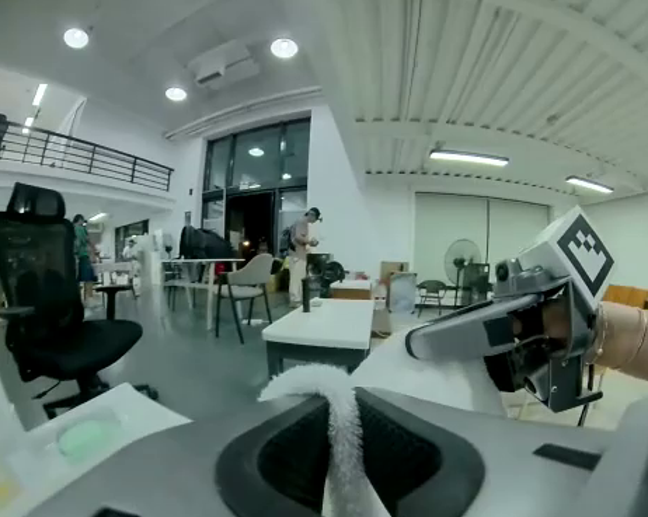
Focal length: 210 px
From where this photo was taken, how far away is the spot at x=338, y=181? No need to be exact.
4.6 m

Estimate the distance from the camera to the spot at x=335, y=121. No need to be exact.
2.3 m

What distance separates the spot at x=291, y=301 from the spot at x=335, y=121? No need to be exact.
2.6 m

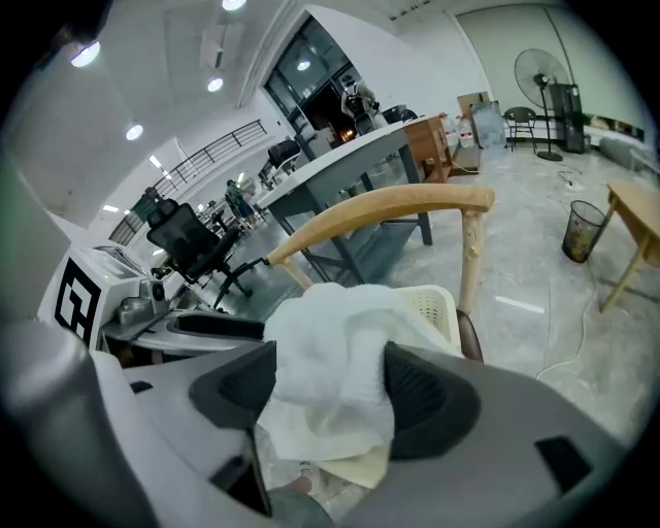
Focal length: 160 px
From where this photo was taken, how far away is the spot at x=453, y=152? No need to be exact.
1.6 m

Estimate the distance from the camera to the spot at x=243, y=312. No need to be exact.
1.0 m

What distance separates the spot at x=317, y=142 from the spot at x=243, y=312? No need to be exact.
1.7 m

